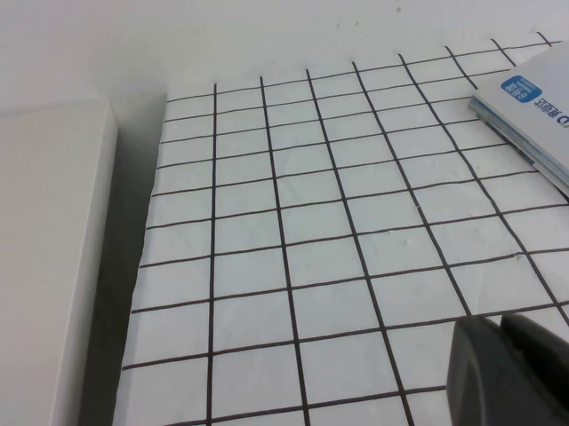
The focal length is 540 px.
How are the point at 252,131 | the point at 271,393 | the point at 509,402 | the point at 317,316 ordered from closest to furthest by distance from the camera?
the point at 509,402 → the point at 271,393 → the point at 317,316 → the point at 252,131

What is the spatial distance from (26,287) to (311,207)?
0.683 feet

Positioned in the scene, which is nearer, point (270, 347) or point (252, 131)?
point (270, 347)

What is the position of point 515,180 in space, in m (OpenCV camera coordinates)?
(0.170, -0.029, 0.394)

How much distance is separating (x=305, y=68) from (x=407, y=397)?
0.412 m

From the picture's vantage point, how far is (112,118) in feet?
1.917

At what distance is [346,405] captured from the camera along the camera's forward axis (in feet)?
0.893

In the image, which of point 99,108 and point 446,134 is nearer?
point 446,134

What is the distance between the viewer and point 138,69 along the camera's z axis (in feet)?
1.870

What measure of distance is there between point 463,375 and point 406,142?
14.55 inches

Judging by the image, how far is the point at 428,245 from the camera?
1.162ft

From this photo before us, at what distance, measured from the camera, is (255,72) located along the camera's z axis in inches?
23.18

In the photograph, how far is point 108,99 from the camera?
0.589 m

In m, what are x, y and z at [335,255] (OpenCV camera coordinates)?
(0.036, 0.024, 0.358)

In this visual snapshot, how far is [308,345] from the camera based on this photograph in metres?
0.303

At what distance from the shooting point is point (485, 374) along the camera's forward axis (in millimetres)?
87

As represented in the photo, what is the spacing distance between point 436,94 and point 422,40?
102mm

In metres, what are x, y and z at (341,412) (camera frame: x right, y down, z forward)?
(0.030, 0.096, 0.269)

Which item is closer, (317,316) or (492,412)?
(492,412)

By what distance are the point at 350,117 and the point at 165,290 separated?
0.814 ft

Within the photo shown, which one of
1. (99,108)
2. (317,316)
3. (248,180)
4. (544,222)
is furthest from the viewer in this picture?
(99,108)

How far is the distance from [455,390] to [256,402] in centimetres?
18.6

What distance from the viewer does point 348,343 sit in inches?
11.85
